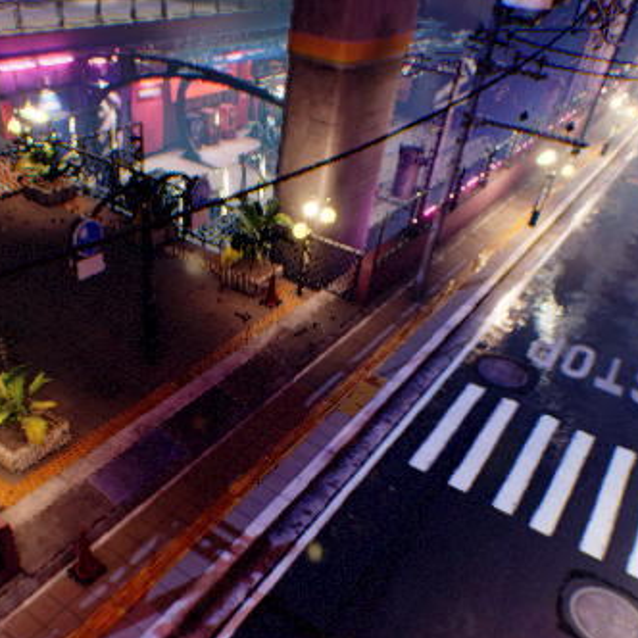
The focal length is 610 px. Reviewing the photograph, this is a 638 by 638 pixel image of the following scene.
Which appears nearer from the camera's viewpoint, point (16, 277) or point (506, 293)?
point (16, 277)

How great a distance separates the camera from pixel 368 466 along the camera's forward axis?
34.9 ft

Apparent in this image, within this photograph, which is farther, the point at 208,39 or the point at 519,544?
the point at 208,39

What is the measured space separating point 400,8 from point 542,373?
836 cm

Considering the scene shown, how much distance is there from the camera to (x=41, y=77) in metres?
31.8

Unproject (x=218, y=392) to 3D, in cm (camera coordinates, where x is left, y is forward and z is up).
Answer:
(187, 1113, -142)

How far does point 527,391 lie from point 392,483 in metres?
4.53

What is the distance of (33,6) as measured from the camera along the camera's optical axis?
45.8 m

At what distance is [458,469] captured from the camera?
10.9 meters

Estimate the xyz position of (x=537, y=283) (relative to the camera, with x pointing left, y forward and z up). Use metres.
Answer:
(-5.95, 18.07, 0.78)

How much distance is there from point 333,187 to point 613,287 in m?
8.93

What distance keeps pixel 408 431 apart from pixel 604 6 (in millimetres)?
7680

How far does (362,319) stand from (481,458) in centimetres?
457

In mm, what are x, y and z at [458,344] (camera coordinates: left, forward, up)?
(-3152, 14597, -728)

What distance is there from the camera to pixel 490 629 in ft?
26.7

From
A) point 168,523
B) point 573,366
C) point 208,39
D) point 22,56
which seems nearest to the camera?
point 168,523

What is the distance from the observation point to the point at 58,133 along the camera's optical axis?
110 feet

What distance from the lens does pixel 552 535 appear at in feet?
32.4

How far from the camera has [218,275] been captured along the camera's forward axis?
49.3ft

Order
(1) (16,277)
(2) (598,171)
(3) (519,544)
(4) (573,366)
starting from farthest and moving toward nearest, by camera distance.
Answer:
(2) (598,171) → (4) (573,366) → (1) (16,277) → (3) (519,544)

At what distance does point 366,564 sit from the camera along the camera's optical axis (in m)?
8.77

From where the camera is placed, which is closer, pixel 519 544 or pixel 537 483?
pixel 519 544

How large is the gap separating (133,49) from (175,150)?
278 inches
